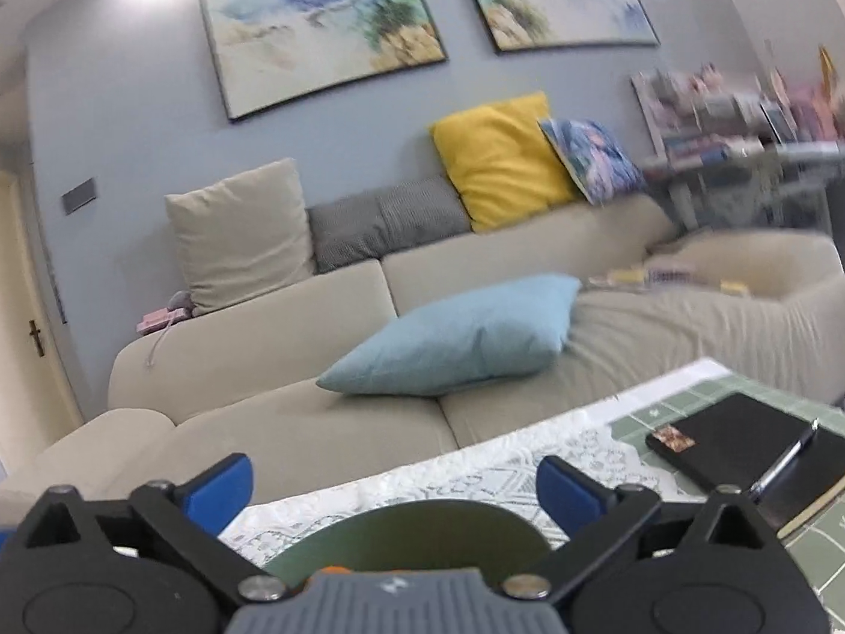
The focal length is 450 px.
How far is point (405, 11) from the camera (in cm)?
130.2
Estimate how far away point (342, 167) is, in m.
1.42
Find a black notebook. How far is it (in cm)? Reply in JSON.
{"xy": [755, 463], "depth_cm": 28.8}
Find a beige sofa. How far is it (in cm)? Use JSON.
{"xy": [401, 416], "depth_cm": 74.5}
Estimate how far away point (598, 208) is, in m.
1.30
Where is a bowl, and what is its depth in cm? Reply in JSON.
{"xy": [413, 532], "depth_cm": 31.0}
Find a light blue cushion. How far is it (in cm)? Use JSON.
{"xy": [462, 338], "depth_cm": 73.1}
